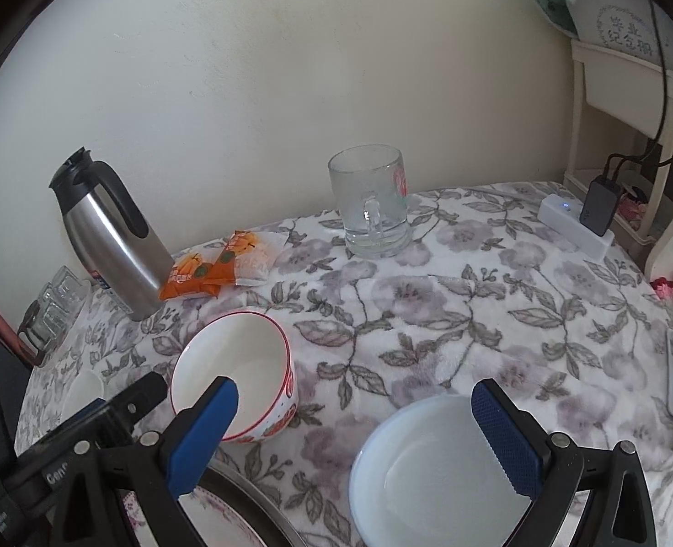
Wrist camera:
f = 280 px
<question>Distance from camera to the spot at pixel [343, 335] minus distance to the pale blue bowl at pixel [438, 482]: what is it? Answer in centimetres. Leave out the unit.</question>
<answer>12.4</answer>
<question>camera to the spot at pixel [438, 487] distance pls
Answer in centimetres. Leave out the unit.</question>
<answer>13.4</answer>
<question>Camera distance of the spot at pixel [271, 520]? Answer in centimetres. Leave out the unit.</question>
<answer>11.3</answer>
